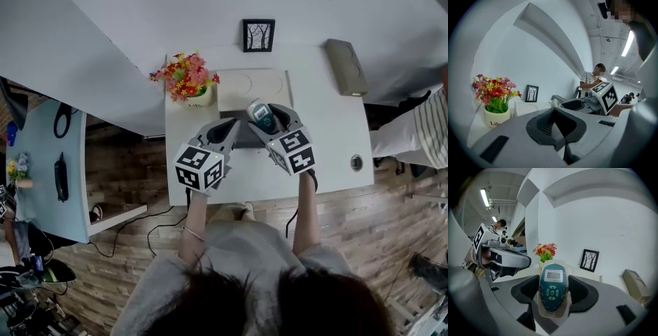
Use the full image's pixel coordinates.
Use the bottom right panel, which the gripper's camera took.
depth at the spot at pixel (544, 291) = 7.0cm
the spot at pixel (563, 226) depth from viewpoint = 43.8cm
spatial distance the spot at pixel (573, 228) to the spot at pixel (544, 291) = 44.7cm
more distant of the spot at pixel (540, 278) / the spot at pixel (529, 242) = The spot at pixel (529, 242)
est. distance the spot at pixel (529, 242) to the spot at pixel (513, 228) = 250.2cm
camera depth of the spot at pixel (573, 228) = 38.2cm
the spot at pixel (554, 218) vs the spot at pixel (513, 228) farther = The spot at pixel (513, 228)
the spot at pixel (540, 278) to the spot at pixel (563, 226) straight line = 47.0cm
